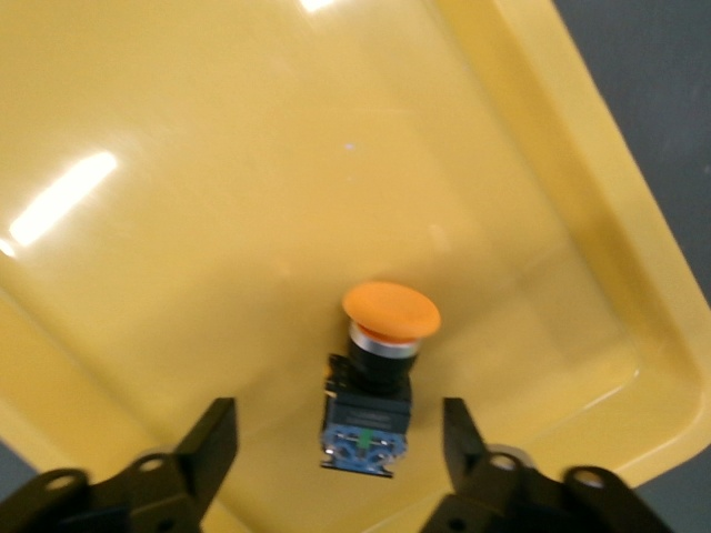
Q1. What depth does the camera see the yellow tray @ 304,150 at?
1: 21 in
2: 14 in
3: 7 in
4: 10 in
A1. 3

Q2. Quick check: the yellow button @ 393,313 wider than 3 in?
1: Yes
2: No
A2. 2

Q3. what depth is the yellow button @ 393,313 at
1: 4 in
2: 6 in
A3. 2

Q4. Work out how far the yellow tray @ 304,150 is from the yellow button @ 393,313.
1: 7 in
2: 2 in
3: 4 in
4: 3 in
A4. 4

